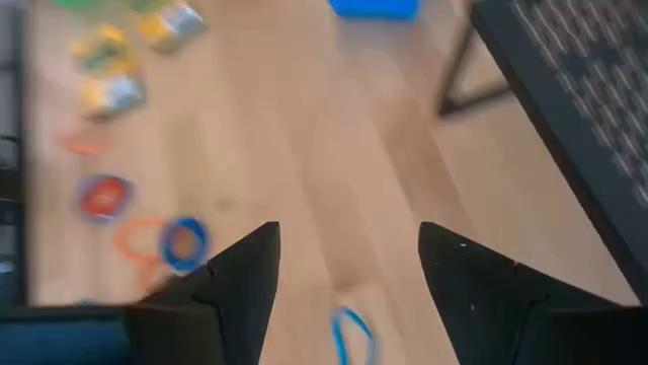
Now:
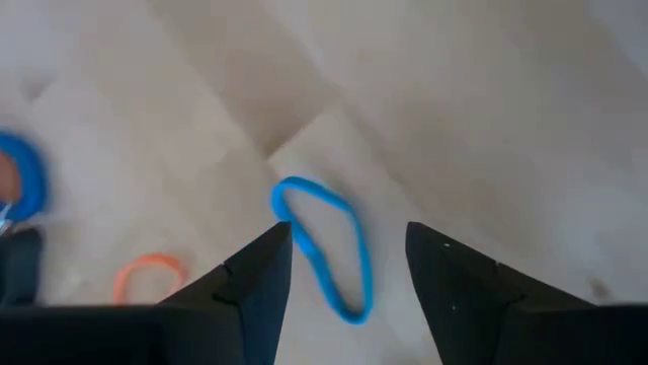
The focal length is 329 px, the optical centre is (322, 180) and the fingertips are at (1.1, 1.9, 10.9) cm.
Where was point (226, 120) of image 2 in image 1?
[320, 263]
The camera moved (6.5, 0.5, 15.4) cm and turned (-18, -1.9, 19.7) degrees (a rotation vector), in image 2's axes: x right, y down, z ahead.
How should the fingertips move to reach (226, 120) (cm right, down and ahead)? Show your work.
Same point in image 1: (320, 263)
Lens distortion: small
Without the rotation = (320, 263) rotated by (18, 1.9, -19.7) degrees = (341, 154)
Shift in x = 341 - 226 = 115 px
Pixels from centre = 341 - 322 = 19 px
Depth = (focal length × move right - pixels from centre × move ahead) / shift = (329 × 6.5 - 19 × 15.4) / 115 = (2138.5 - 292.6) / 115 = 1845.9 / 115 = 16.1 cm
Right of the camera = (x - centre x) × depth / focal length = (226 - 322) × 16.1 / 329 = -4.7 cm
Down from the camera = (y - centre y) × depth / focal length = (120 - 180) × 16.1 / 329 = -2.9 cm
From the fingertips = (right, down, depth) - fingertips = (-4.7, -2.9, 16.1) - (1.1, 1.9, 10.9) = (-5.8, -4.8, 5.2) cm
If I closed now, would that point be between the fingertips? no
